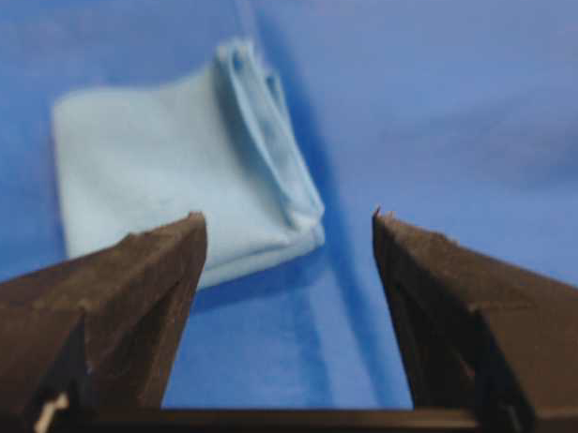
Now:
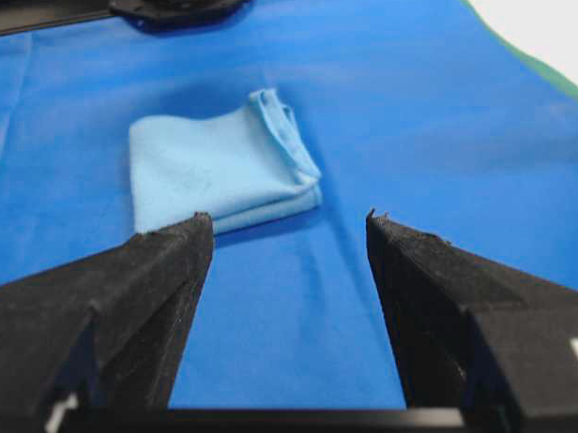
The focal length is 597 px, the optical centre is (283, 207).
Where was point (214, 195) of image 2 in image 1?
hidden
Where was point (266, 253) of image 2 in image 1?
[251, 326]
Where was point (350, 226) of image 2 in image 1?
[364, 281]
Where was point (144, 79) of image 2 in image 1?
[72, 4]
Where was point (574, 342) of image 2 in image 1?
on the gripper
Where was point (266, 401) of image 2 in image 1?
out of view
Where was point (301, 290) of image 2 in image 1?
[301, 392]
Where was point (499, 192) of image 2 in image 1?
[565, 224]
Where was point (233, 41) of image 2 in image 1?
out of view
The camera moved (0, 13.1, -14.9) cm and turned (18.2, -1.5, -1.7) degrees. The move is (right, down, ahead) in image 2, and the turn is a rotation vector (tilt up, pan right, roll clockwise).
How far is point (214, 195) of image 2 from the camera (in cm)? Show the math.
In image 1: hidden, so can't triangulate
Depth ~ 45.8 cm
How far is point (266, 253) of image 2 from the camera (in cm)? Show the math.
In image 1: (251, 326)
Lens distortion: small
Without the rotation = (251, 326) rotated by (-18.2, 1.5, 1.7) degrees = (257, 543)
Disparity in y = 543 - 253 = 290 px
Pixels from centre = 543 - 207 = 336 px
Depth = (focal length * move down - pixels from centre * move ahead) / disparity = (597 * 13.1 - 336 * (-14.9)) / 290 = (7820.7 - (-5006.4)) / 290 = 12827.1 / 290 = 44.2 cm
